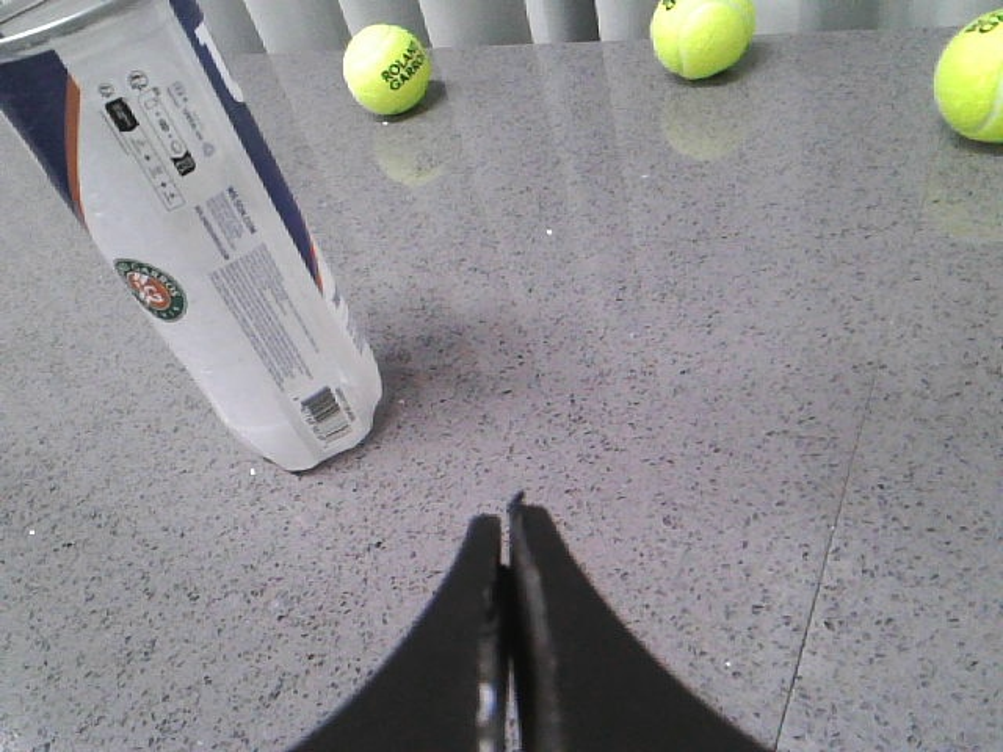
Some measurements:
estimated width of the tennis ball at 384,66: 65 millimeters
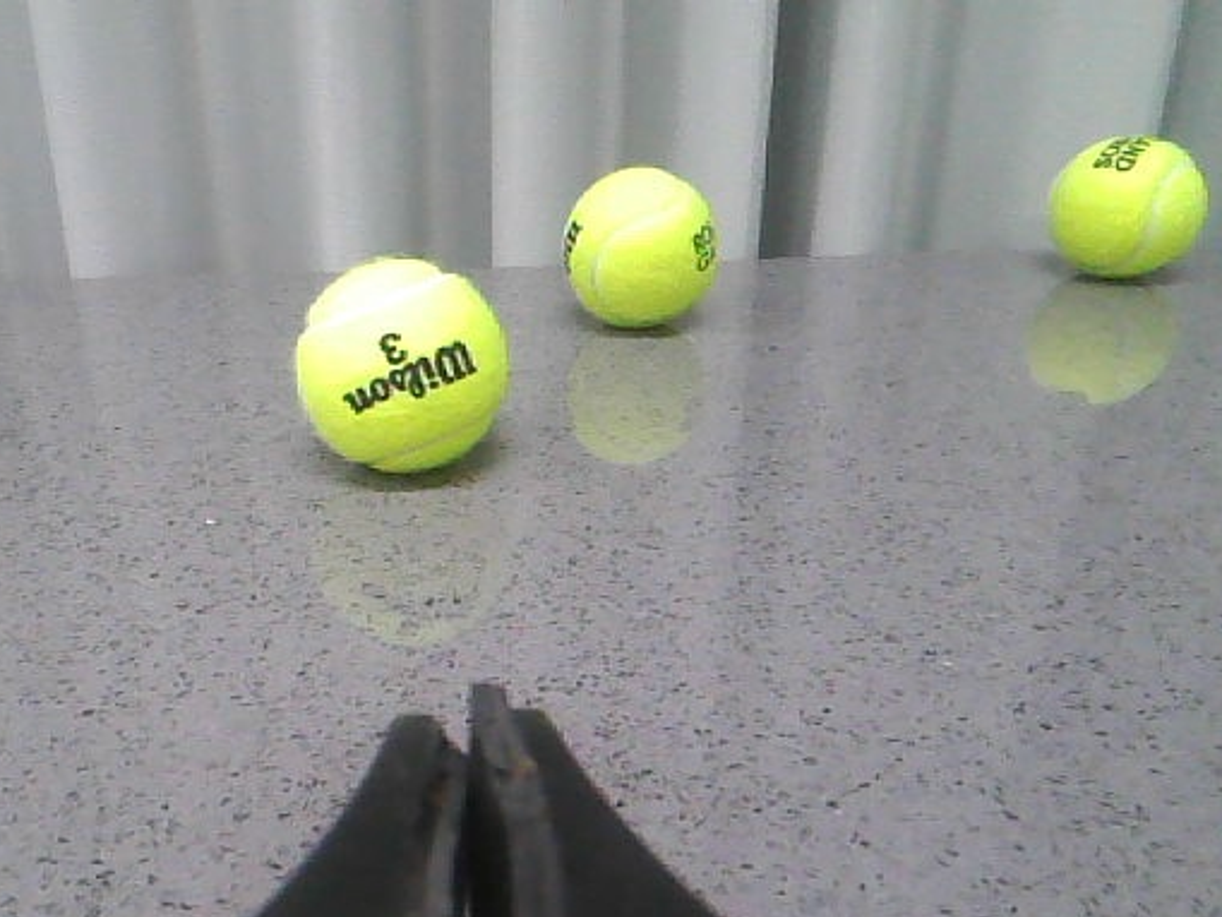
estimated width of the Wilson ball at 404,346: 65 millimeters
